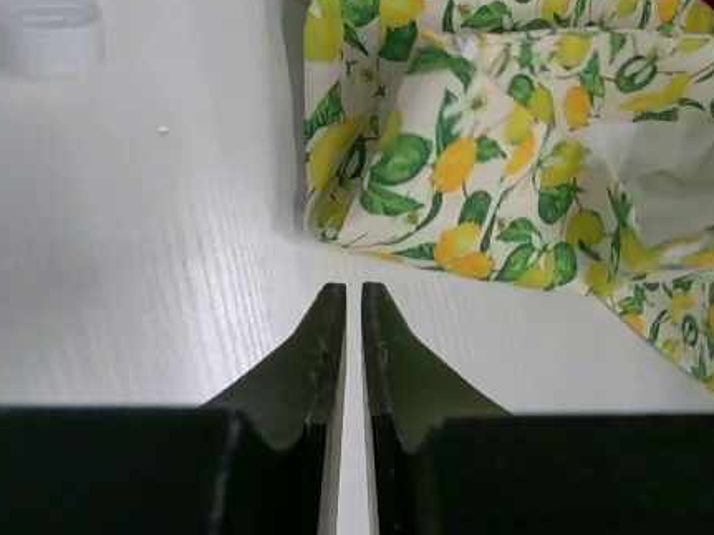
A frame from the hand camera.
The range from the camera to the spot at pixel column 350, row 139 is 24 cm.
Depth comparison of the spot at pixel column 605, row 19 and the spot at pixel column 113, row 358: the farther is the spot at pixel column 605, row 19.
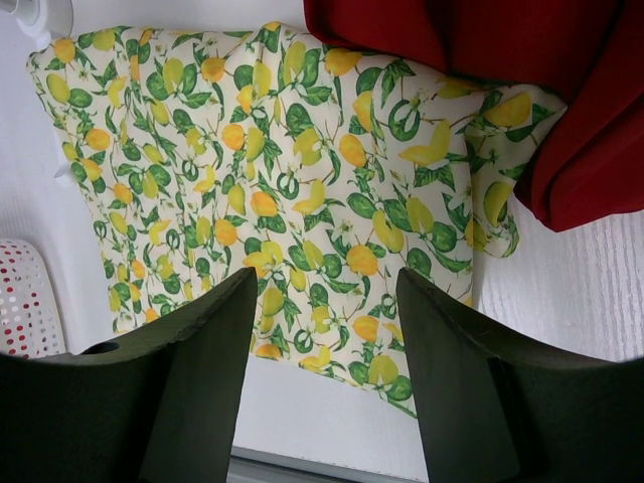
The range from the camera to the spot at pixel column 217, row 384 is 10 cm.
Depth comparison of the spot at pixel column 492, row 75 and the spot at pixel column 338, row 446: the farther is the spot at pixel column 338, row 446.
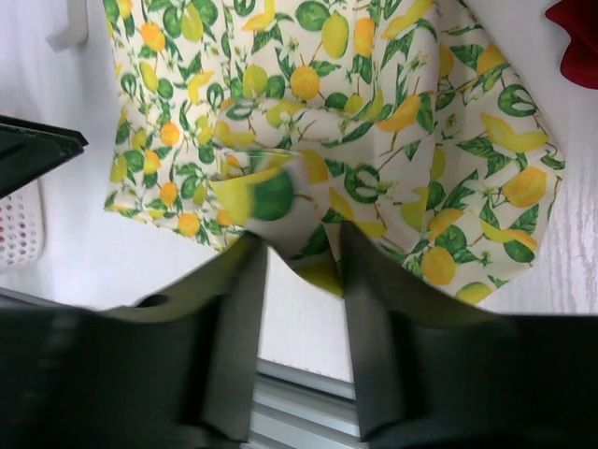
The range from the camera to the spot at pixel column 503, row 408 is 4 cm.
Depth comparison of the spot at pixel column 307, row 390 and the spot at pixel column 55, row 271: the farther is the spot at pixel column 55, row 271.
